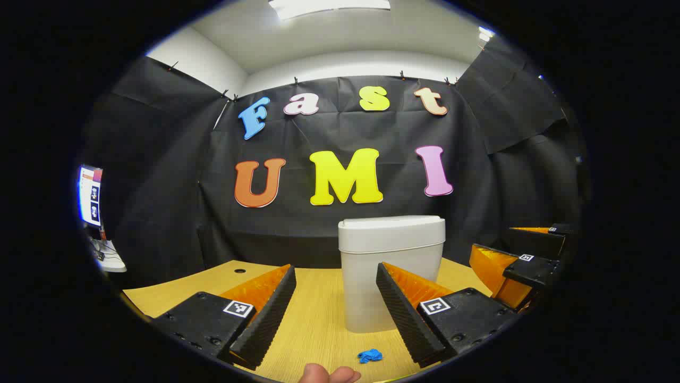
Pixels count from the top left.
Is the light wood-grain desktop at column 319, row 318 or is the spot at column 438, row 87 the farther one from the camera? It would be the spot at column 438, row 87.
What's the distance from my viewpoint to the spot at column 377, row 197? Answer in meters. Its depth is about 0.851 m.
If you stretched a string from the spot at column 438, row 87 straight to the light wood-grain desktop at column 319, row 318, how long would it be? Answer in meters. roughly 1.534 m
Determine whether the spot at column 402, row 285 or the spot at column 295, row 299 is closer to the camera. The spot at column 402, row 285 is closest.
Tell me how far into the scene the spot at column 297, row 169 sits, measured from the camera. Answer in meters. That's 0.891 m.
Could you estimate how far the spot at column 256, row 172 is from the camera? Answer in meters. Close to 0.891 m.
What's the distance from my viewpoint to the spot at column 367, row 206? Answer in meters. Roughly 0.846 m.
